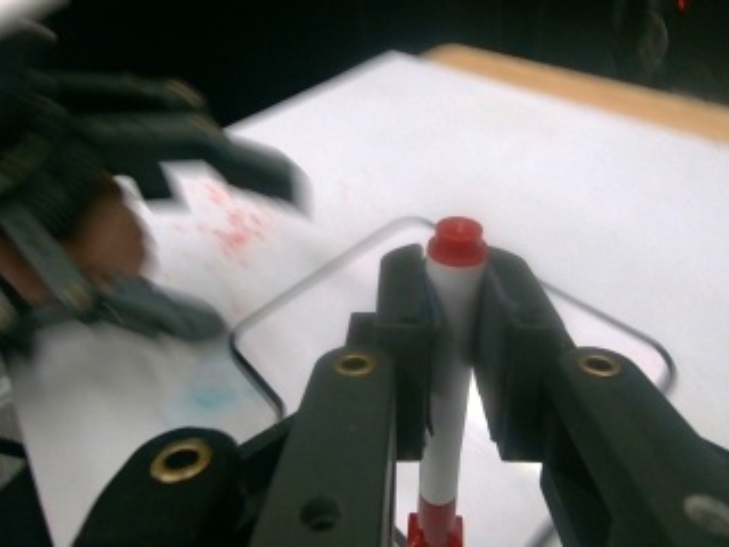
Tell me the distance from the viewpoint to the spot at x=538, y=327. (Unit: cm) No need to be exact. about 7cm
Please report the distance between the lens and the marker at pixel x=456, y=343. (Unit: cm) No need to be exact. about 10cm
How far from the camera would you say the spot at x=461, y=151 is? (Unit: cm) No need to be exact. about 43cm
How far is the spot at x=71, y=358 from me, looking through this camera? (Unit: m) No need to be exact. about 0.33m
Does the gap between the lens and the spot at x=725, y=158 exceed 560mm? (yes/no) no
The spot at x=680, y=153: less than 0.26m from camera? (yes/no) no
